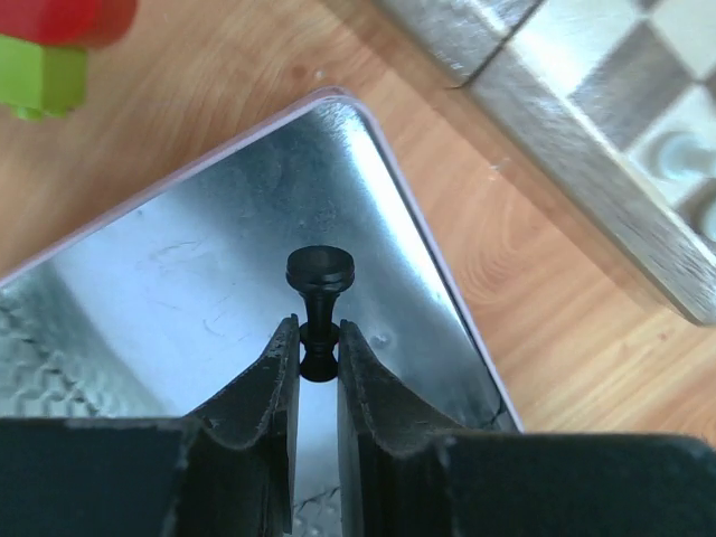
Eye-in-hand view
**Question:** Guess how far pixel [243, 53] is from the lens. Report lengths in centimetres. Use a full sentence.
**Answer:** The estimated depth of pixel [243, 53] from the camera is 17 centimetres.

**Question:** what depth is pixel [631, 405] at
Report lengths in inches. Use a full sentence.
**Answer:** The estimated depth of pixel [631, 405] from the camera is 10 inches.

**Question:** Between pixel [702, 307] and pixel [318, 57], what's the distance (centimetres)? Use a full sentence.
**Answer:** The real-world distance between pixel [702, 307] and pixel [318, 57] is approximately 18 centimetres.

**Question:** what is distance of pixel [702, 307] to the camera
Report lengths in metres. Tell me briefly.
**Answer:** Pixel [702, 307] has a depth from the camera of 0.20 metres.

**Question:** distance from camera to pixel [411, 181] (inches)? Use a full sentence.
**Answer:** From where the picture was taken, pixel [411, 181] is about 8 inches away.

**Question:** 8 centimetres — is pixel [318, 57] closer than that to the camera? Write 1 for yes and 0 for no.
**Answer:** 0

